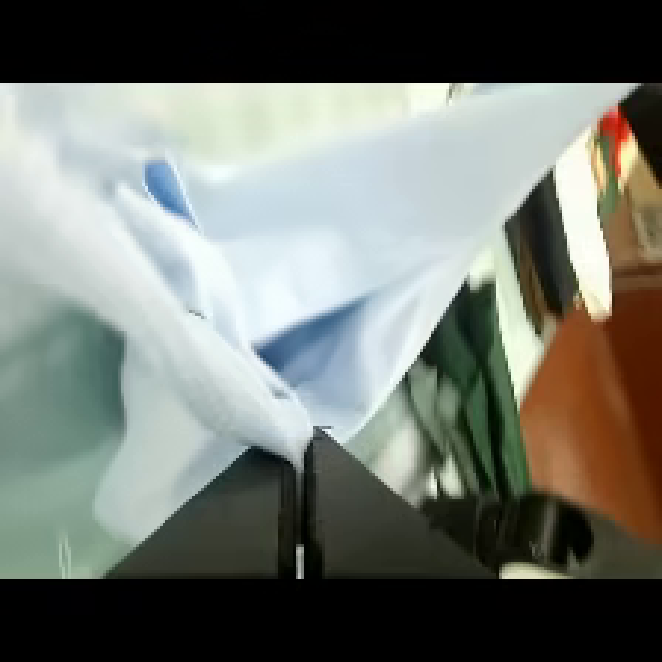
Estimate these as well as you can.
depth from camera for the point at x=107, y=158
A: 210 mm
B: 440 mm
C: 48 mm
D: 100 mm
B

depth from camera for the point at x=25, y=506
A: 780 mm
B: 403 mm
B

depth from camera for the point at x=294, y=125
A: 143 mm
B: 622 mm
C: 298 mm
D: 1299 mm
B

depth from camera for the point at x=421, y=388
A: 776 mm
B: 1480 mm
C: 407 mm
A

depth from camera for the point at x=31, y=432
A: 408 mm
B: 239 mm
A

